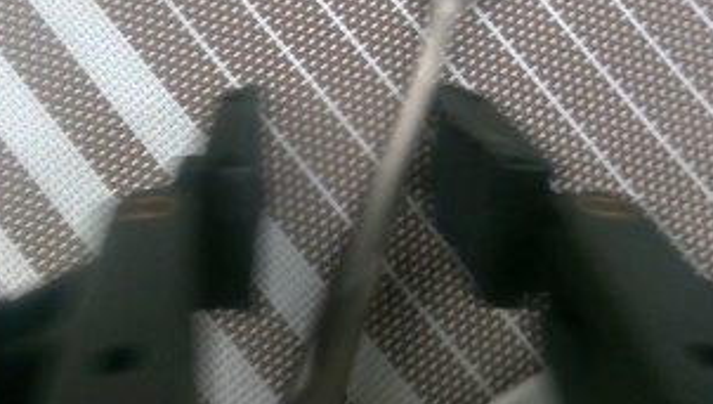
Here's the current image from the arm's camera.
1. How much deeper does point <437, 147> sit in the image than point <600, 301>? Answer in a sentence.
The gap is 3.1 centimeters.
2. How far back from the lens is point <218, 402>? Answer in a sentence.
I'd say 10.3 centimeters.
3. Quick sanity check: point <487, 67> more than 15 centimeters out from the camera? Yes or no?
no
